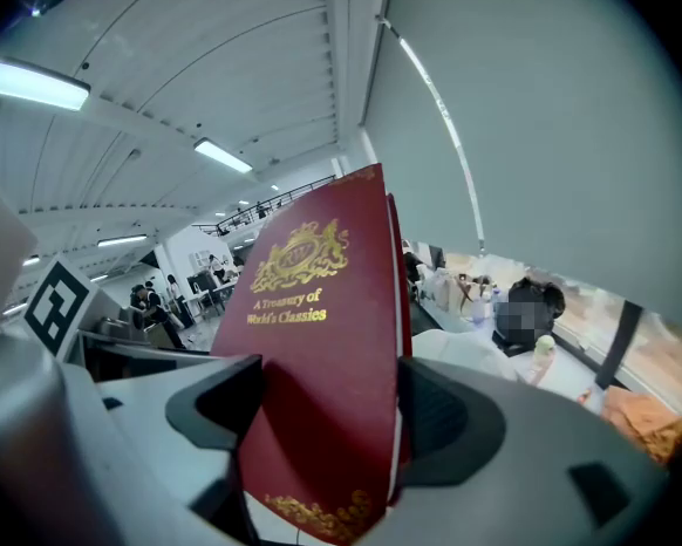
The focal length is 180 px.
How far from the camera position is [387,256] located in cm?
9.4

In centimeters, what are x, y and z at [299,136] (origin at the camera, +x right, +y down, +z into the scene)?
(-65.2, -226.3, 241.3)

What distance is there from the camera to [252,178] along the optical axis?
302.9 centimetres

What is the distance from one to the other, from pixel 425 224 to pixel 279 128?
2.366 meters

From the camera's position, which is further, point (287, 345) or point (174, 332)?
point (174, 332)

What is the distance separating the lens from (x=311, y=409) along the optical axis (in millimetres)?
70

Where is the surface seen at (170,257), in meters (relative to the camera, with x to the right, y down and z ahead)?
(-4.320, -0.393, 3.318)

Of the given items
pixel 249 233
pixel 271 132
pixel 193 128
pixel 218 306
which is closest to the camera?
pixel 193 128

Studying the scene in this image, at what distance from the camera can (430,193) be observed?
132.4cm

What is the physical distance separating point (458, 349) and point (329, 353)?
1.015 m

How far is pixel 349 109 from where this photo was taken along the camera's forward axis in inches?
70.36

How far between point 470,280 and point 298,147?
3316 mm

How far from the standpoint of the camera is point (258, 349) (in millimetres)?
96

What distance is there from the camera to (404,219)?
2108 mm

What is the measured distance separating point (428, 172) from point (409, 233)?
3.121ft

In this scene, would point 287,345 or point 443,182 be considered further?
point 443,182

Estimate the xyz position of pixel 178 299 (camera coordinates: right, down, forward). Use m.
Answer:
(-4.156, 0.704, 3.455)

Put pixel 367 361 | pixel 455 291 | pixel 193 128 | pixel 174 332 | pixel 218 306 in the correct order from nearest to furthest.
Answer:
pixel 367 361 → pixel 455 291 → pixel 193 128 → pixel 174 332 → pixel 218 306

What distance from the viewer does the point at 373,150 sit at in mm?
2257

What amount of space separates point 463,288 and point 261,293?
125.3 centimetres

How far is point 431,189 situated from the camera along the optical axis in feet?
4.176

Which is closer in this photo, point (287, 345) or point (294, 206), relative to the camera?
point (287, 345)

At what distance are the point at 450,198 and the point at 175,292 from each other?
571.7cm
